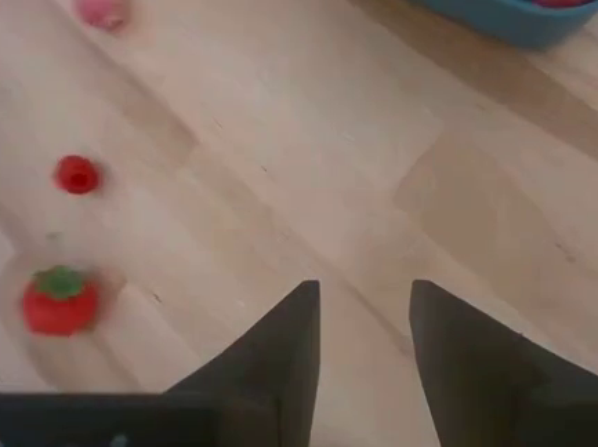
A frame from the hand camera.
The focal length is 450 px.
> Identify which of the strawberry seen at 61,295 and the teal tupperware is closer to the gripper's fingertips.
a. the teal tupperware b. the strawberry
a.
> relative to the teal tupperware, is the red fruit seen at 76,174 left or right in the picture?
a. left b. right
a.
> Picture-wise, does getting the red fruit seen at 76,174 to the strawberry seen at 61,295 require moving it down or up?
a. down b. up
a.
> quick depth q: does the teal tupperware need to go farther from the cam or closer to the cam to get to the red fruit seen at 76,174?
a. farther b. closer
a.
